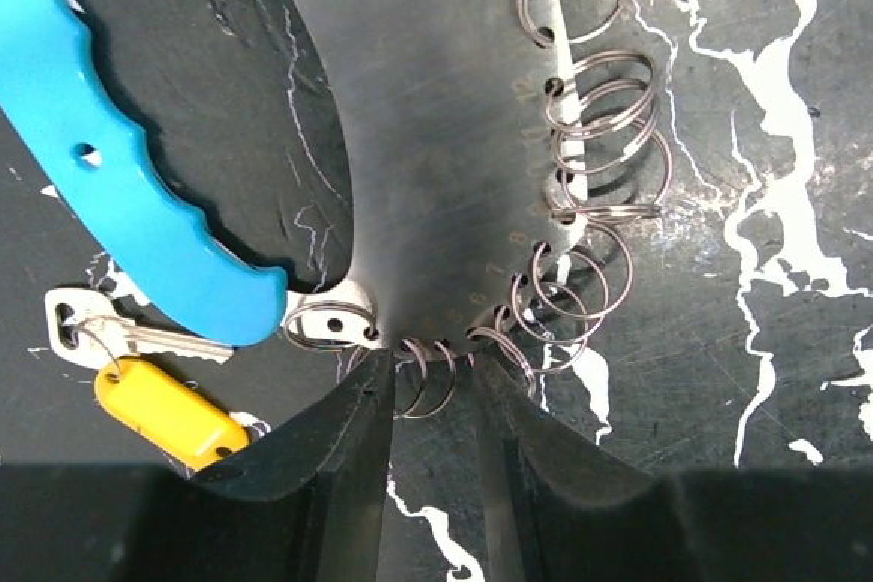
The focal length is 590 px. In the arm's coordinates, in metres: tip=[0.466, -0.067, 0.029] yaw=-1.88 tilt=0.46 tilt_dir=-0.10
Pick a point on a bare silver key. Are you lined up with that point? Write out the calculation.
Bare silver key: pixel (95, 335)
Spot straight below the gripper: (434, 353)
Error right in the image ≈ -0.093 m
Error up in the image ≈ 0.002 m
Image right, in the arm's axes = (cos(yaw), sin(yaw)) = (cos(-1.88), sin(-1.88)) = (-0.304, -0.953)
Image up, in the arm's axes = (-sin(yaw), cos(yaw)) = (0.953, -0.304)
Move = error right * image right + error up * image up = -0.093 * (-0.304, -0.953) + 0.002 * (0.953, -0.304) = (0.030, 0.088) m
New position = tip + move = (0.466, -0.067) + (0.030, 0.088) = (0.496, 0.021) m
Length of the move = sqrt(0.030^2 + 0.088^2) = 0.093 m
Lined up (within 0.02 m)? 0.093 >= 0.02, so no
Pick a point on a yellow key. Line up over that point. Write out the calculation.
Yellow key: pixel (138, 395)
Spot straight below the gripper: (434, 353)
Error right in the image ≈ -0.085 m
Error up in the image ≈ -0.019 m
Image right, in the arm's axes = (cos(yaw), sin(yaw)) = (cos(-1.88), sin(-1.88)) = (-0.304, -0.953)
Image up, in the arm's axes = (-sin(yaw), cos(yaw)) = (0.953, -0.304)
Move = error right * image right + error up * image up = -0.085 * (-0.304, -0.953) + (-0.019) * (0.953, -0.304) = (0.008, 0.087) m
New position = tip + move = (0.466, -0.067) + (0.008, 0.087) = (0.474, 0.020) m
Length of the move = sqrt(0.008^2 + 0.087^2) = 0.087 m
Lined up to begin with (within 0.02 m)? 0.087 >= 0.02, so no
